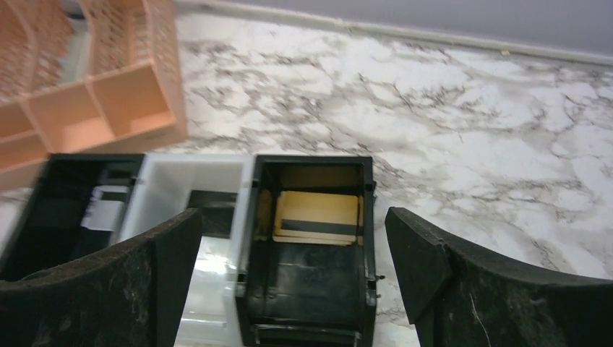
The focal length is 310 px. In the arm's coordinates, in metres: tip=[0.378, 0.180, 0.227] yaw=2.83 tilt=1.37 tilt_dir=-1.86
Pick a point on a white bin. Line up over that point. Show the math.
White bin: at (175, 173)
Where the gripper would land: (320, 285)
Offset right in the picture ≈ -0.158 m
Offset up in the picture ≈ 0.114 m
Picture right, in the arm's axes = (cos(yaw), sin(yaw)) = (cos(2.83), sin(2.83)) = (-0.952, 0.307)
Picture up, in the arm's axes = (-sin(yaw), cos(yaw)) = (-0.307, -0.952)
Move = offset right × picture right + offset up × picture up = -0.158 × (-0.952, 0.307) + 0.114 × (-0.307, -0.952) = (0.115, -0.157) m
Target = tip + move = (0.378, 0.180) + (0.115, -0.157) = (0.493, 0.023) m
Length of the move = √(0.115² + (-0.157)²) = 0.195 m
Lined up before moving (within 0.02 m)? 0.195 ≥ 0.02, so no
